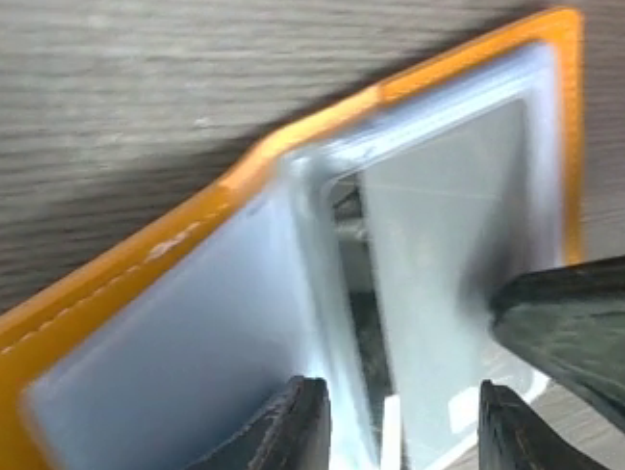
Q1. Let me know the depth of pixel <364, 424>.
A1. 16.4 centimeters

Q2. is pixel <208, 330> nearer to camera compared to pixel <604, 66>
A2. Yes

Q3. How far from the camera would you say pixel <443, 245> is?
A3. 16.2 centimeters

